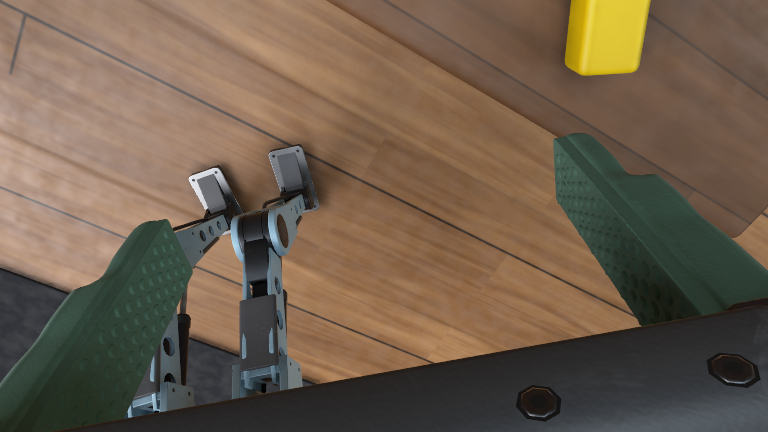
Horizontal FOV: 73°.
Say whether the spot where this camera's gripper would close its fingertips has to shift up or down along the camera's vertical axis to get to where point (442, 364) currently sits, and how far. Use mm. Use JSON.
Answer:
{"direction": "down", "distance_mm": 21}

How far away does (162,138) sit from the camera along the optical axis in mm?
1374

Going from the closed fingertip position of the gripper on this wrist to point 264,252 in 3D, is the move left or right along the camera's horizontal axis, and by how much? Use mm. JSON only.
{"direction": "left", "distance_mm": 212}

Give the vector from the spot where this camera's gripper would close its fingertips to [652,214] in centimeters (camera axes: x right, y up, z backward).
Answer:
(5.9, -0.2, 5.0)

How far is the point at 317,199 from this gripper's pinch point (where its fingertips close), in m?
1.313

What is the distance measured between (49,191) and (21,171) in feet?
0.268

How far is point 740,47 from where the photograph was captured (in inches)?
21.66

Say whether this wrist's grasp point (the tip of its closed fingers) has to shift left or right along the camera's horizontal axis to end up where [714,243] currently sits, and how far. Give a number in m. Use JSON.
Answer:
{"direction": "right", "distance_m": 0.064}

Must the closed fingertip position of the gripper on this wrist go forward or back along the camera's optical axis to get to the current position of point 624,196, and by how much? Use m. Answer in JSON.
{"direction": "back", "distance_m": 0.042}

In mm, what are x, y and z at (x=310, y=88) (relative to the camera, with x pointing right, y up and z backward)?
(-187, 324, -1333)

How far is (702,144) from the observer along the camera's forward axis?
599 mm

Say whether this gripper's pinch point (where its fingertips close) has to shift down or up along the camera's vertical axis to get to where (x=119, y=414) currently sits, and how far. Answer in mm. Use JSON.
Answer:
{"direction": "down", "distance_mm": 45}

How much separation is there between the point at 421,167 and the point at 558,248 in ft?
1.671

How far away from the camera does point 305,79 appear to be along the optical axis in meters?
1.322

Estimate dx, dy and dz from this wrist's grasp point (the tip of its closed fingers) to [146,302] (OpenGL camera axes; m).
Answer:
(-0.054, -0.024, 0.021)

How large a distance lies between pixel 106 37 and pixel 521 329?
4.793 feet

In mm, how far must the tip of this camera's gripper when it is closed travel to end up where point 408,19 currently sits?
416

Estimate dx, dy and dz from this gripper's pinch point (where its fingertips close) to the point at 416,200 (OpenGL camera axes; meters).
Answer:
(0.099, 0.042, -1.344)

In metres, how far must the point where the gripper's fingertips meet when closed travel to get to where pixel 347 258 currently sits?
1.432

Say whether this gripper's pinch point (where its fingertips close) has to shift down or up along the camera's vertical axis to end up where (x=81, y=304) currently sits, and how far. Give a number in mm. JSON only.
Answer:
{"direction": "down", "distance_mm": 22}
